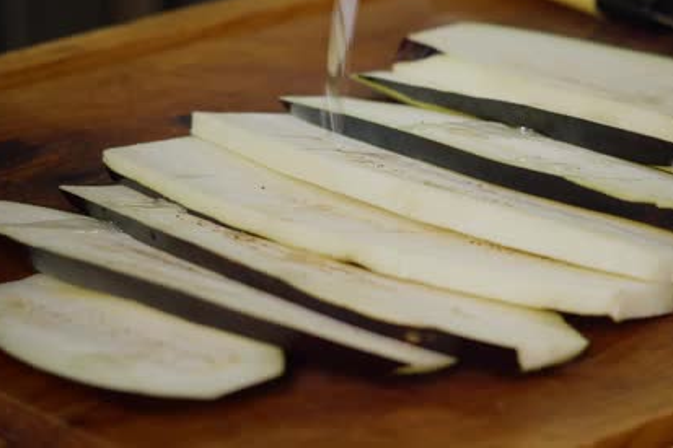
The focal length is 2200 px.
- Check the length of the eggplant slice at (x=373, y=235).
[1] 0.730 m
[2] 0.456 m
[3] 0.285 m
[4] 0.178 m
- 4
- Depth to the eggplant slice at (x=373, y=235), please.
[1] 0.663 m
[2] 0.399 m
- 1
